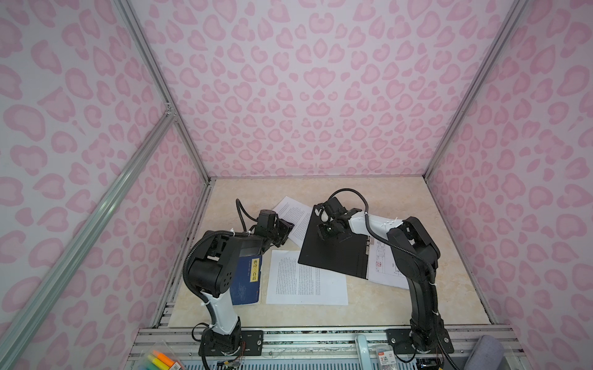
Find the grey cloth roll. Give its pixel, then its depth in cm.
(487, 353), 69.5 cm
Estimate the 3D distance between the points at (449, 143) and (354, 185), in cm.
47.2
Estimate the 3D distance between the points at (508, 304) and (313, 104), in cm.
102.3
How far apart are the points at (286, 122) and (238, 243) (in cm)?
66.5
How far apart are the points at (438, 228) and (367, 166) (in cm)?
44.8
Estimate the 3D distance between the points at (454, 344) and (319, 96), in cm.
100.1
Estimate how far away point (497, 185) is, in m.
0.831
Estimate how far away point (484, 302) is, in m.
0.870
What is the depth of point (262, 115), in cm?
100.4
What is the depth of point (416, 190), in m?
1.178
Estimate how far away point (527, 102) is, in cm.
71.1
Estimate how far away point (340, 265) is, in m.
0.917
